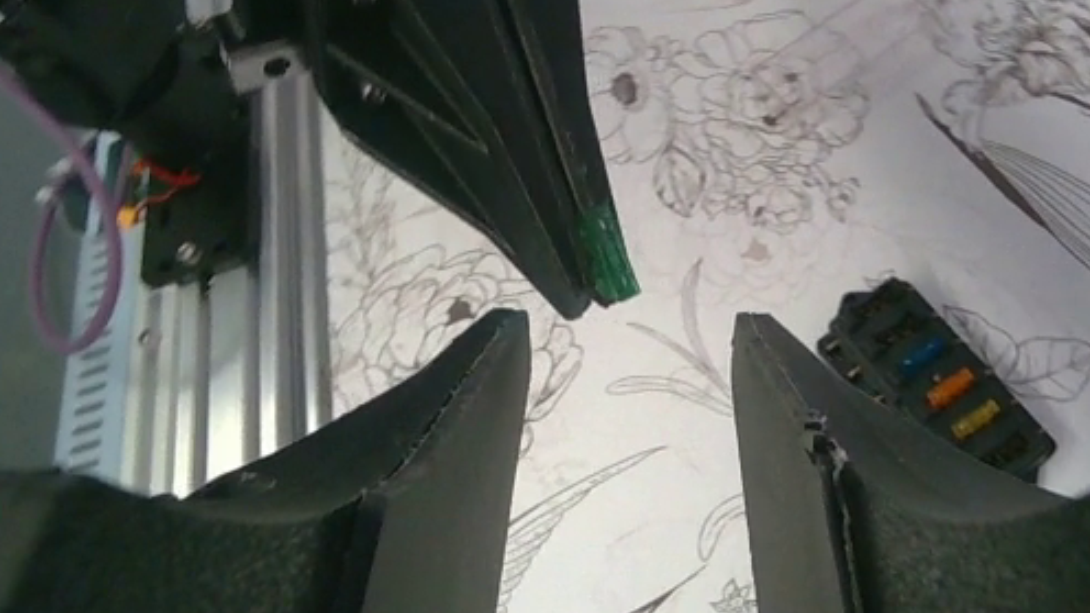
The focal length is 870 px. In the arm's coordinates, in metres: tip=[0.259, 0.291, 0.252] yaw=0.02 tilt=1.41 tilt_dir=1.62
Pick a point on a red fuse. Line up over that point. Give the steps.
Red fuse: pixel (950, 389)
Where the gripper would land: (745, 562)
Offset right in the image: about 0.087 m
Offset up in the image: about 0.055 m
Image right, in the arm's axes = (cos(yaw), sin(yaw)) = (cos(0.02), sin(0.02)) = (1.000, 0.020)
Image up, in the arm's axes = (-sin(yaw), cos(yaw)) = (-0.020, 1.000)
Move = offset right * image right + offset up * image up = 0.087 * (1.000, 0.020) + 0.055 * (-0.020, 1.000) = (0.086, 0.057) m
Goal = tip + move = (0.259, 0.291) + (0.086, 0.057) = (0.345, 0.348) m
Length of the move = sqrt(0.086^2 + 0.057^2) = 0.103 m
Lined up to begin with (within 0.02 m)? 0.103 >= 0.02, so no
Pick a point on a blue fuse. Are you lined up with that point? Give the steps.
Blue fuse: pixel (930, 350)
Where the gripper would land: (745, 562)
Offset right in the image: about 0.082 m
Offset up in the image: about 0.072 m
Image right, in the arm's axes = (cos(yaw), sin(yaw)) = (cos(0.02), sin(0.02)) = (1.000, 0.020)
Image up, in the arm's axes = (-sin(yaw), cos(yaw)) = (-0.020, 1.000)
Move = offset right * image right + offset up * image up = 0.082 * (1.000, 0.020) + 0.072 * (-0.020, 1.000) = (0.081, 0.074) m
Goal = tip + move = (0.259, 0.291) + (0.081, 0.074) = (0.340, 0.365) m
Length of the move = sqrt(0.081^2 + 0.074^2) = 0.110 m
Lined up (within 0.02 m)? 0.110 >= 0.02, so no
